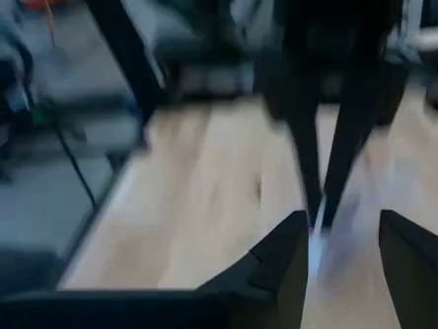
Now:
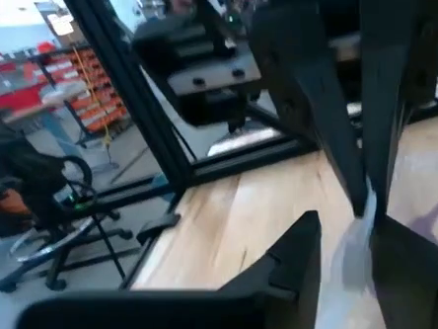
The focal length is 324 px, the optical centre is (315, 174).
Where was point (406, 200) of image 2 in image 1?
[366, 161]
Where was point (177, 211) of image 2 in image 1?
[148, 139]
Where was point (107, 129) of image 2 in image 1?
[49, 10]
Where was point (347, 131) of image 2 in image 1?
moved
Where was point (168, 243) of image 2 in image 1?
[140, 169]
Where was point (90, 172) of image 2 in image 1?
[31, 58]
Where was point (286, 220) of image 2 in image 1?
[256, 163]
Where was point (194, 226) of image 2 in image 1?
[167, 155]
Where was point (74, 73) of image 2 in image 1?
out of view
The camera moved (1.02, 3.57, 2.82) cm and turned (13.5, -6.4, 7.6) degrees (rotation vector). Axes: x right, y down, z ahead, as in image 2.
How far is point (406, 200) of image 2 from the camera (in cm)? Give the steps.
Match in image 1: (366, 161)
Lens distortion: small
With the camera's turn undone = (366, 161) rotated by (-13.5, 6.4, -7.6) degrees = (408, 229)
Shift in y = 229 - 200 = 29 px
Pixels from centre = 229 - 174 = 55 px
Depth = (focal length · move down - pixels from centre · move ahead) / shift = (324 · 3.57 - 55 · 2.82) / 29 = (1156.68 - 155.1) / 29 = 1001.58 / 29 = 34.5 cm
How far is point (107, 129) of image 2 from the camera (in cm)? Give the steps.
Match in image 1: (49, 10)
Lens distortion: small
With the camera's turn undone = (49, 10) rotated by (-13.5, 6.4, -7.6) degrees = (108, 134)
Shift in y = 134 - 129 = 5 px, too small to triangulate
Estimated depth ≈ 391.1 cm
